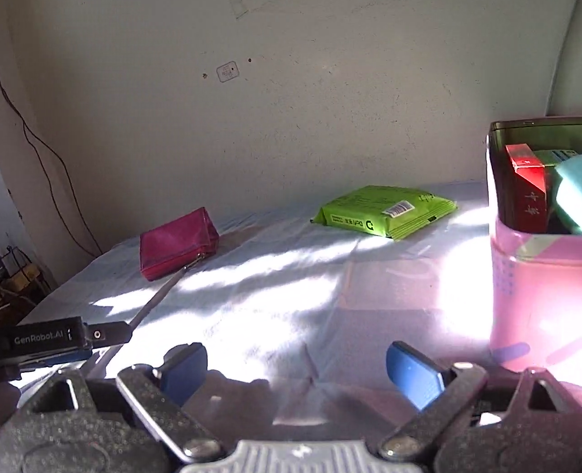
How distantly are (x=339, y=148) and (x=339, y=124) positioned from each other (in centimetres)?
3.3

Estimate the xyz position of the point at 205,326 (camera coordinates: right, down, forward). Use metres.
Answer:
(-0.069, 0.071, 0.258)

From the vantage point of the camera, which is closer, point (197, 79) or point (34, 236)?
point (197, 79)

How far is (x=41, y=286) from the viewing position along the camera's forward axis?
0.63 meters

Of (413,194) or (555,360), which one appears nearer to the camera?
(555,360)

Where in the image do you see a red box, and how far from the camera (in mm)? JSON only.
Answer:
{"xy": [526, 188], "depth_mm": 191}

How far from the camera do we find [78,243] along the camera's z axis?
0.74 meters

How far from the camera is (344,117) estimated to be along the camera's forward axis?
1.323ft

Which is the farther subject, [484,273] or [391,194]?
[391,194]

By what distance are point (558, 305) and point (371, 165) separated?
34.3 centimetres

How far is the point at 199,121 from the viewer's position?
48.6cm

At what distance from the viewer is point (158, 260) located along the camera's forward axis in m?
0.40

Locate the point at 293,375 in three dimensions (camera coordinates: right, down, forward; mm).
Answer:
(1, 78, 178)

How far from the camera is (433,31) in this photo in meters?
0.31

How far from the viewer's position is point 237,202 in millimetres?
533

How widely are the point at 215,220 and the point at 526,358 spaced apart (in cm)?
50.0

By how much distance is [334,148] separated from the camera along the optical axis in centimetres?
42.9

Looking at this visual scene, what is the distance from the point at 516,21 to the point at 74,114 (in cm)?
78.0
